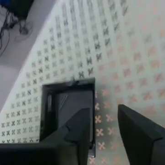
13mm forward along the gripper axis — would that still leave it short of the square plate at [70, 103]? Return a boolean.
True
